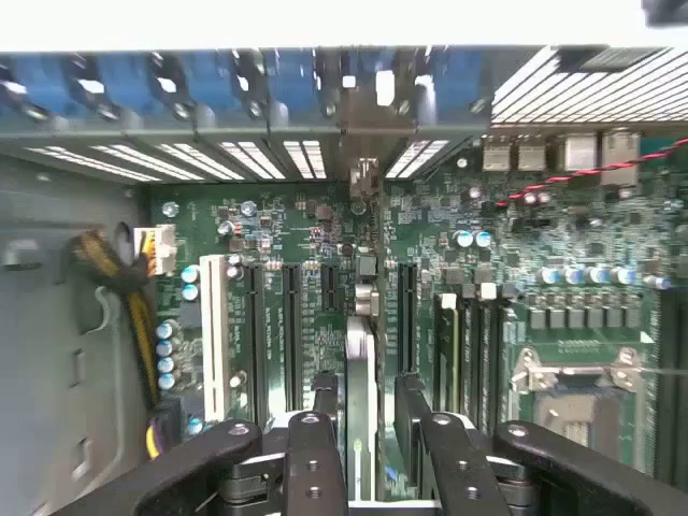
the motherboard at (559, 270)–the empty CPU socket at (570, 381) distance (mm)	62
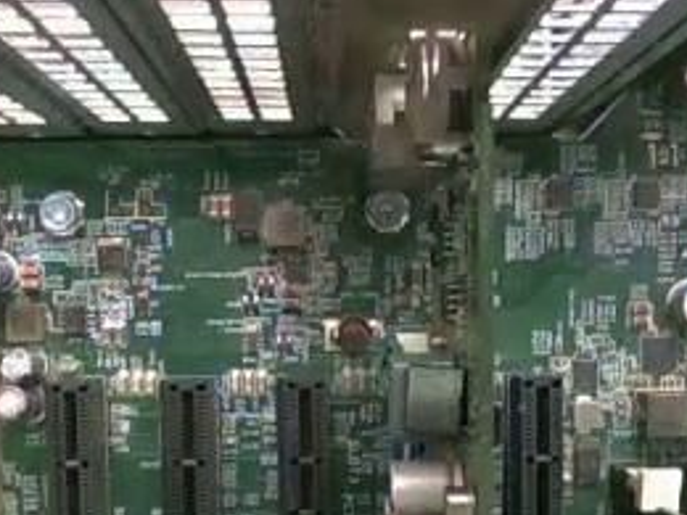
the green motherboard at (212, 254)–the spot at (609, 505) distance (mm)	85
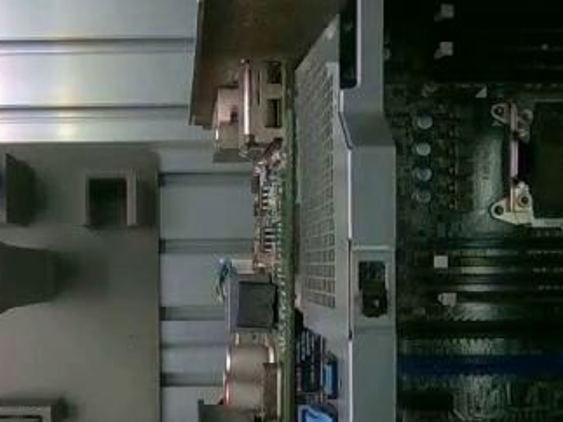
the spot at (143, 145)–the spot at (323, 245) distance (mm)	158
